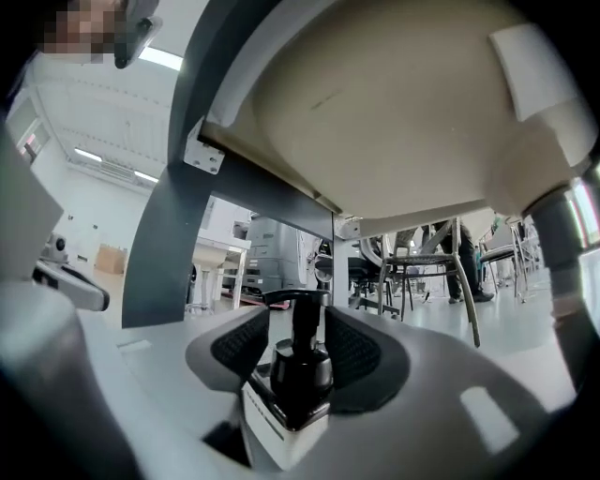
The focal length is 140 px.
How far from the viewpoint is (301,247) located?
1.668 metres

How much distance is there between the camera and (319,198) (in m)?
0.304

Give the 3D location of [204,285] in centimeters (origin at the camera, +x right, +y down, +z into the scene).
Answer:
(-63.4, 33.3, 85.7)

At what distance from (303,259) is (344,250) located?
4.345ft

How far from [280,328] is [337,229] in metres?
0.686

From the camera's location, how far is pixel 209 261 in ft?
2.573

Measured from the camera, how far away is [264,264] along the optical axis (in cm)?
132.5

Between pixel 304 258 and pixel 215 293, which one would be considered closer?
pixel 215 293

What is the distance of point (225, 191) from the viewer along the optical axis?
17.5cm

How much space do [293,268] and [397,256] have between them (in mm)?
1036

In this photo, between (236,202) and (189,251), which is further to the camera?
(236,202)

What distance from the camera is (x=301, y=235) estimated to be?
5.636 feet

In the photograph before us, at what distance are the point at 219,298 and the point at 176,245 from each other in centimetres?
145.2

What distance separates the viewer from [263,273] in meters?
1.296

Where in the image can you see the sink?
(404, 121)

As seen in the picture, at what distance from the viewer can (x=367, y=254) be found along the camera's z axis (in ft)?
2.792

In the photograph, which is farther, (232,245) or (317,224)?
(232,245)

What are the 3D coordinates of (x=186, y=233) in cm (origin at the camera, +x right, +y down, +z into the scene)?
(-12.1, -0.4, 13.3)
